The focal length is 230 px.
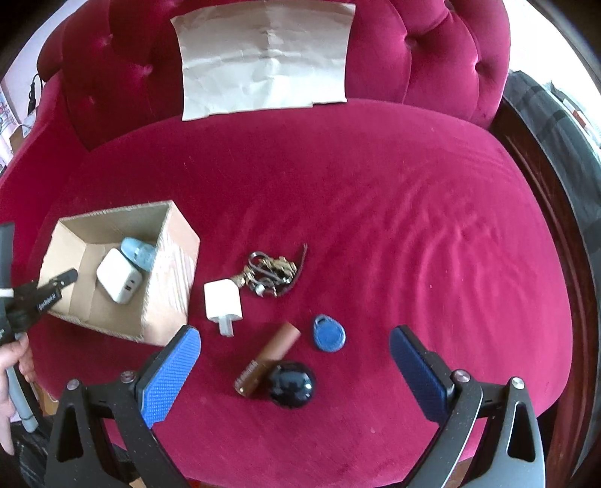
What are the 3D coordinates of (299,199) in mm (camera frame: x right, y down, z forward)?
(3, -61, 234)

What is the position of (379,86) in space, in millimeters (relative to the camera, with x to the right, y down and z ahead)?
(161, -337, 341)

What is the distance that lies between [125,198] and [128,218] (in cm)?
14.6

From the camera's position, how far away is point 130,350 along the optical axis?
181 mm

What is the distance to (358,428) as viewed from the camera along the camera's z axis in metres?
0.140

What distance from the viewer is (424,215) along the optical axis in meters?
0.211

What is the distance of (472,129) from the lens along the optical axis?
0.959ft

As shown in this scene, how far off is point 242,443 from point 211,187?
273mm

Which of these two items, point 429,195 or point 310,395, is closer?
point 310,395

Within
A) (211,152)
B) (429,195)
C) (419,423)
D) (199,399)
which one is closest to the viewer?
(419,423)

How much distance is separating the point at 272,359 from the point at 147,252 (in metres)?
0.155

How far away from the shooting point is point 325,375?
0.535ft

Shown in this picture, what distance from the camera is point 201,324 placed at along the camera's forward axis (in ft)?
0.623

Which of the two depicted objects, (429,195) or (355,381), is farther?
(429,195)

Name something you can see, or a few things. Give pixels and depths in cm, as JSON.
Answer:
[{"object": "open brown cardboard box", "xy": [173, 285], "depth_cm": 17.2}, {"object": "small white plug adapter", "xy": [222, 305], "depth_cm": 18.0}, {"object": "brown tube", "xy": [268, 359], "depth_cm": 16.8}, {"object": "blue fob tag", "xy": [329, 332], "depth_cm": 17.7}, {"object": "round black knob", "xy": [291, 384], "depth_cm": 14.3}]

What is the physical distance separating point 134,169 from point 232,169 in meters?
0.206

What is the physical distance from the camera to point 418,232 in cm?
20.4

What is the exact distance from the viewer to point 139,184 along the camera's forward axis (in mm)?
283
